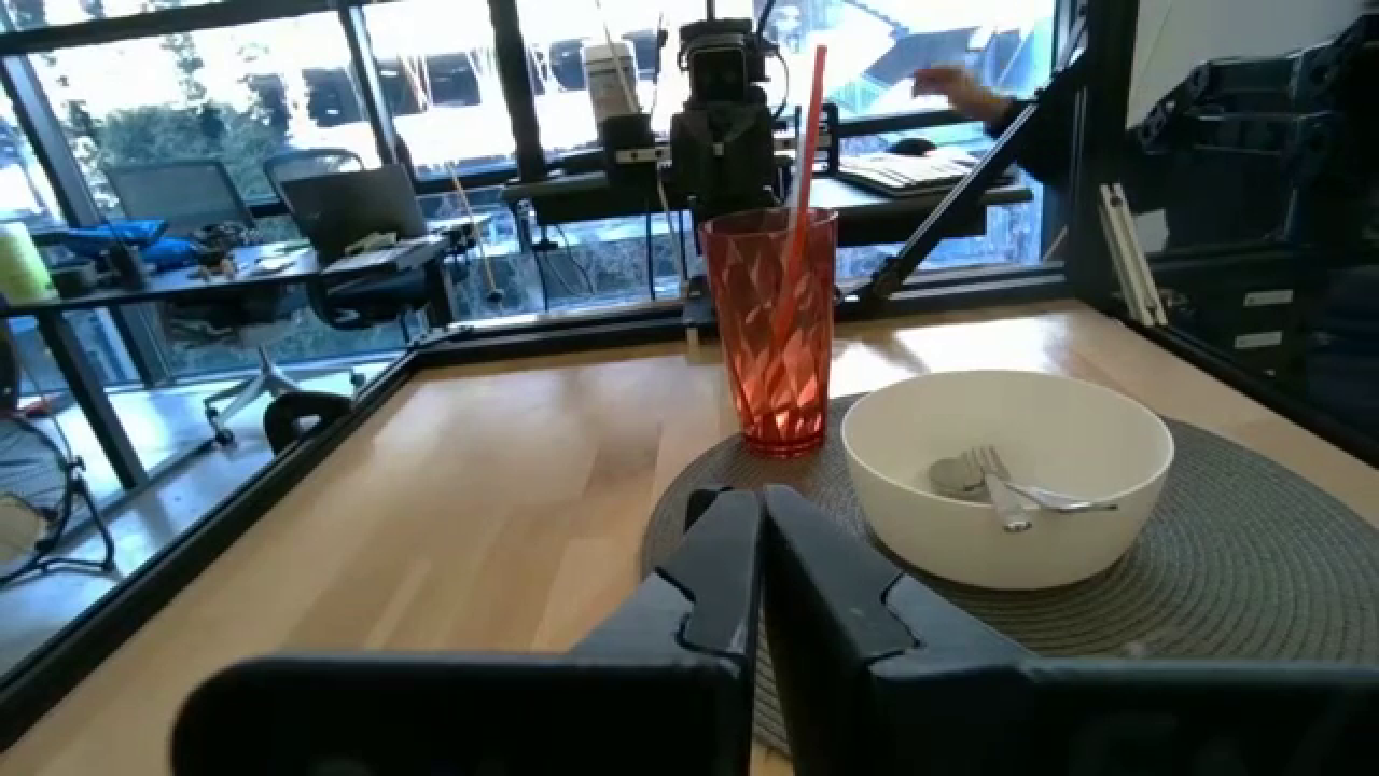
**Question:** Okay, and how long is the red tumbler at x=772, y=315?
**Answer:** Approximately 17 cm.

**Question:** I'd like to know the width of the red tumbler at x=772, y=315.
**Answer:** Approximately 7 cm.

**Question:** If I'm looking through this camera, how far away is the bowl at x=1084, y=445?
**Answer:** Approximately 38 cm.

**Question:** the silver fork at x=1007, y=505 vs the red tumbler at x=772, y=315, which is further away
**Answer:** The red tumbler.

